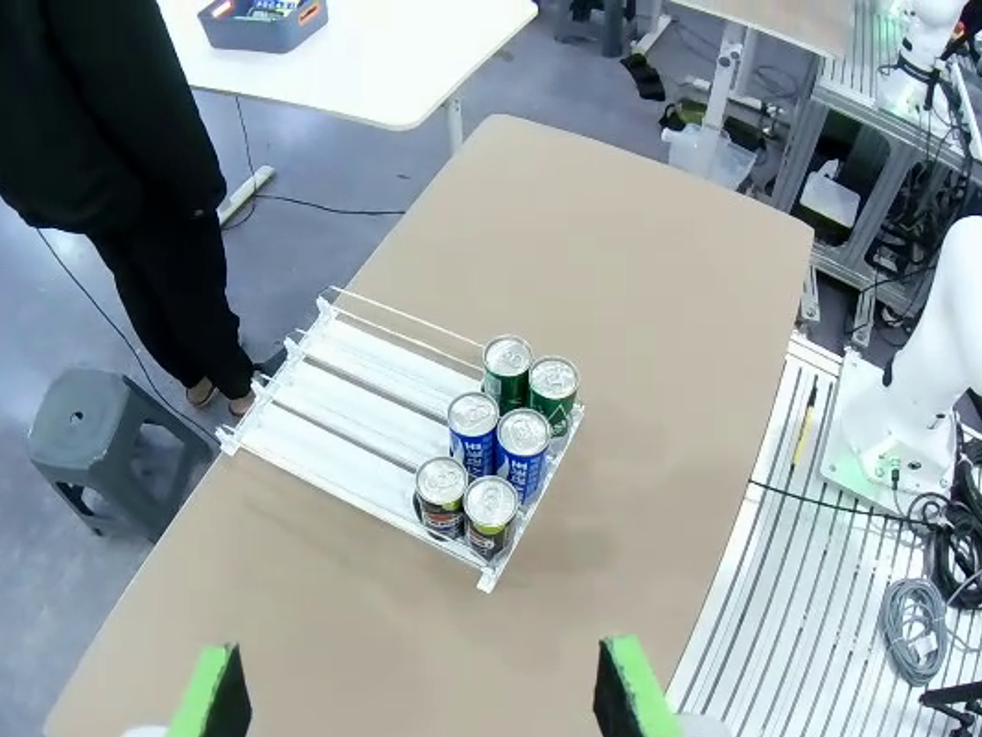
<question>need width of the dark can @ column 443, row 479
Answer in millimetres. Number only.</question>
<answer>44</answer>
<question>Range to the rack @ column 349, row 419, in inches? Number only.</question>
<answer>32</answer>
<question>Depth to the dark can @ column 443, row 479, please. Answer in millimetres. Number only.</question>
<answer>638</answer>
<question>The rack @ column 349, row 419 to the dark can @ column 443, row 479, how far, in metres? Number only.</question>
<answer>0.22</answer>
